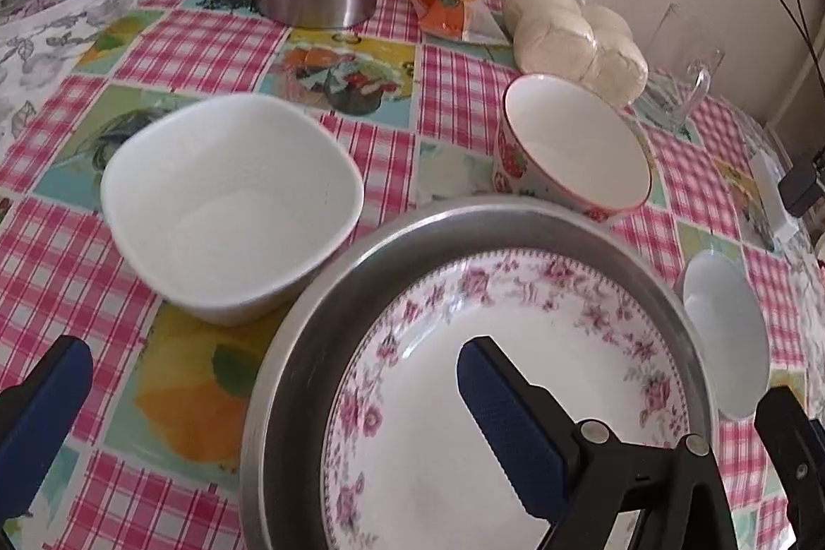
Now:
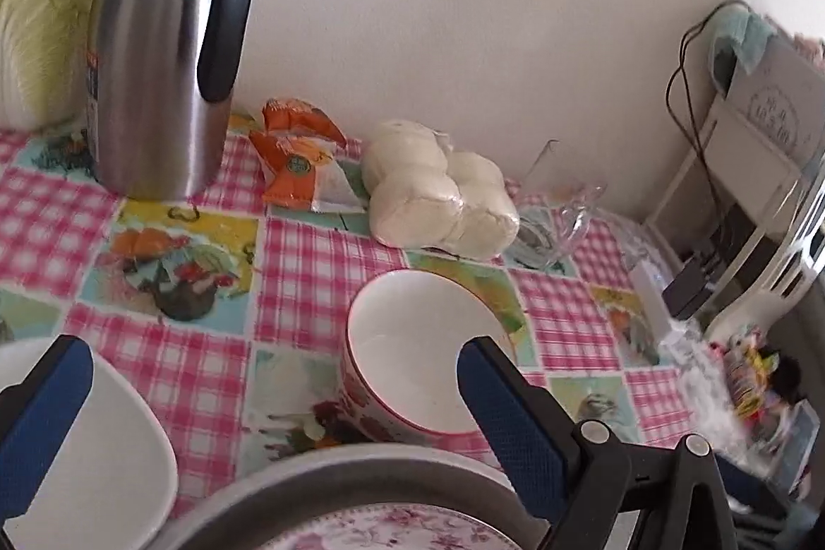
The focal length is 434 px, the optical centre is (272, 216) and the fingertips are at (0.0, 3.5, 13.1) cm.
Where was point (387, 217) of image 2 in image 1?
[529, 46]
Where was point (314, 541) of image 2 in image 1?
[481, 282]
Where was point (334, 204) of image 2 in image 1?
[483, 36]
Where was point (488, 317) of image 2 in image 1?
[626, 125]
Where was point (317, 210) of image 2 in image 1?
[468, 41]
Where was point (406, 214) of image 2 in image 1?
[546, 45]
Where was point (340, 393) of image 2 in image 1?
[497, 178]
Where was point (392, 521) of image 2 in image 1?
[550, 276]
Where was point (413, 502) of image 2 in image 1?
[569, 256]
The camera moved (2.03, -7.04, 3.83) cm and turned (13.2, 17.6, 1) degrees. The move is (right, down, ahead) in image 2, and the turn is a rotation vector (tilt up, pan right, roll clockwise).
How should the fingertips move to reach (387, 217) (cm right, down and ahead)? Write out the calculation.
Same point in image 1: (529, 46)
Lens distortion: too large to triangulate
Estimated depth ≈ 34.9 cm
Right of the camera ≈ 9.5 cm
Down from the camera ≈ 0.1 cm
From the fingertips = (right, down, depth) − fingertips = (9.5, 0.1, 34.9) − (0.0, 3.5, 13.1) = (9.5, -3.4, 21.8) cm
Between the fingers? no
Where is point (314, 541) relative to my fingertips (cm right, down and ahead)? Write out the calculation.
Same point in image 1: (481, 282)
Lens distortion: too large to triangulate
Estimated depth ≈ 14.8 cm
Right of the camera ≈ 1.8 cm
Down from the camera ≈ 14.1 cm
From the fingertips = (right, down, depth) − fingertips = (1.8, 14.1, 14.8) − (0.0, 3.5, 13.1) = (1.8, 10.6, 1.7) cm
Between the fingers? no
